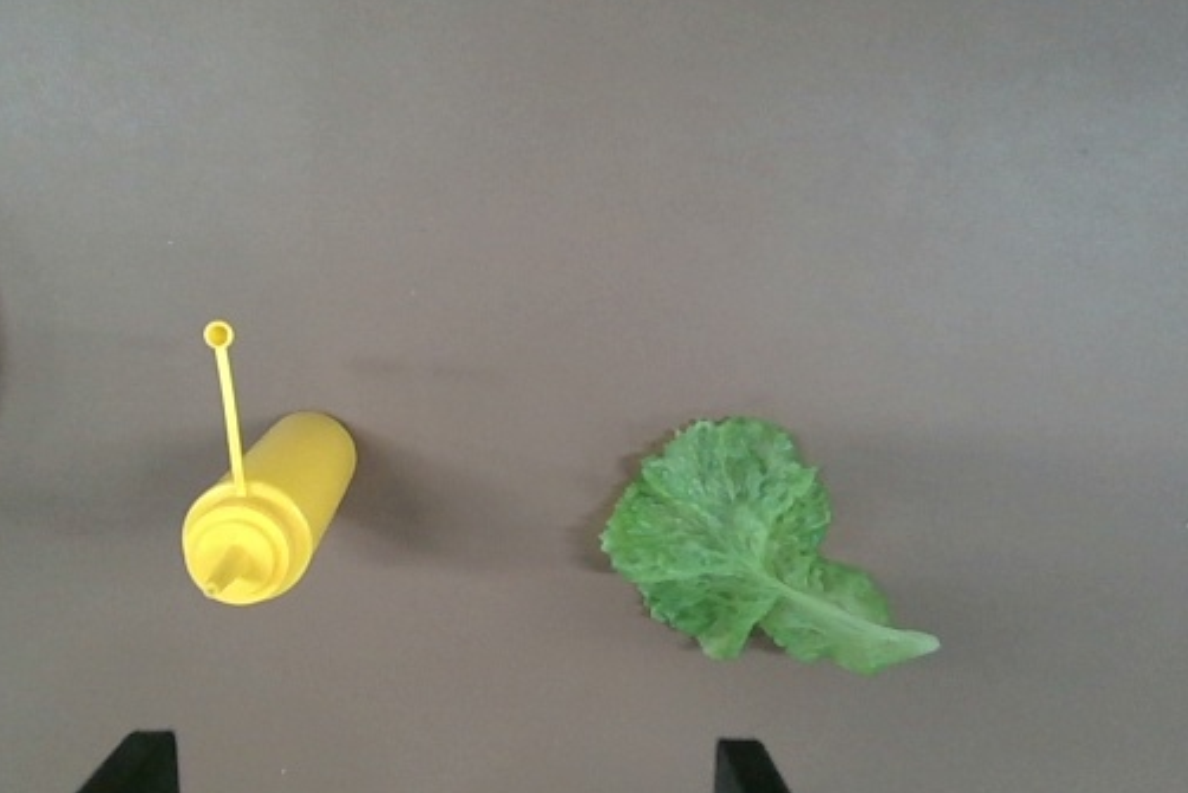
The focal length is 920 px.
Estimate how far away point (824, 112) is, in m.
0.43
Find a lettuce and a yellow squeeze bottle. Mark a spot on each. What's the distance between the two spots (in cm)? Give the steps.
Lettuce: at (715, 529), depth ≈ 46.1 cm
Yellow squeeze bottle: at (254, 529), depth ≈ 32.2 cm
Difference across the image ≈ 19.3 cm
Depth difference = 46.1 - 32.2 = 13.9 cm
Straight-line distance = sqrt(difference across the image^2 + depth difference^2) = sqrt(19.3^2 + 13.9^2) = 23.8 cm
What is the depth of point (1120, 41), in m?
0.43
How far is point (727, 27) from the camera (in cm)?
42.8
